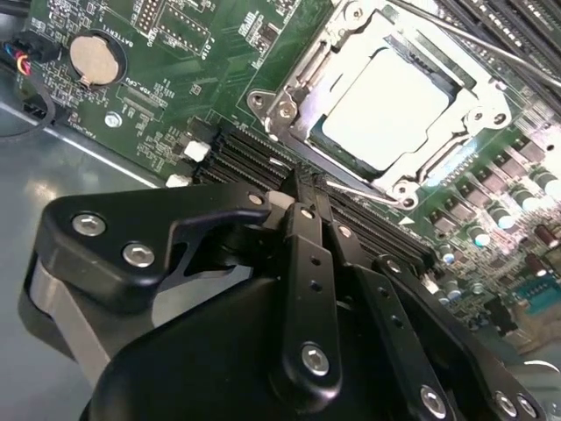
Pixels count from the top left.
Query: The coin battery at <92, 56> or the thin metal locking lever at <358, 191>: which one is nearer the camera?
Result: The coin battery is nearer.
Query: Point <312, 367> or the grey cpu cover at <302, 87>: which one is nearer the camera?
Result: Point <312, 367> is nearer.
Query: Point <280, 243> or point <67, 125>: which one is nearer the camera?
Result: Point <280, 243> is nearer.
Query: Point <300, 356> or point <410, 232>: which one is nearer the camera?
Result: Point <300, 356> is nearer.
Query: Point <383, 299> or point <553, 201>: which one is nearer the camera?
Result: Point <383, 299> is nearer.
